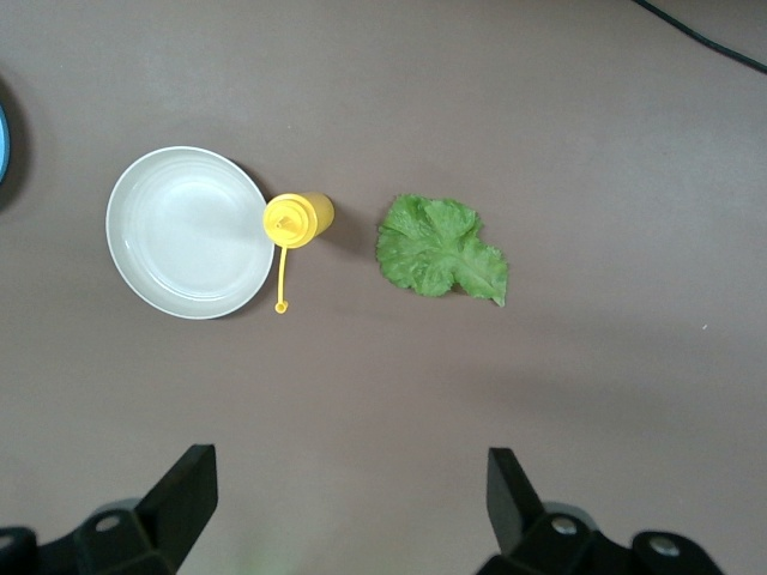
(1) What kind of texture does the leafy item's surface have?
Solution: Crinkled and veined
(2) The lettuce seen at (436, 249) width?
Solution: I'd estimate 15 cm.
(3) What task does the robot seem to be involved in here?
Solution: It seems to be getting ready to pick up or move food and tableware items, though it isn't holding anything yet.
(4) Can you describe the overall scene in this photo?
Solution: A plain greyish surface is seen from above, with a round white plate, a yellow squeeze bottle and a green leaf lying on it. Two black gripper fingers reach in from the bottom edge. A dark cable crosses the top right corner, and a bit of something blue shows at the left edge.
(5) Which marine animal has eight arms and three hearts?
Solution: An octopus
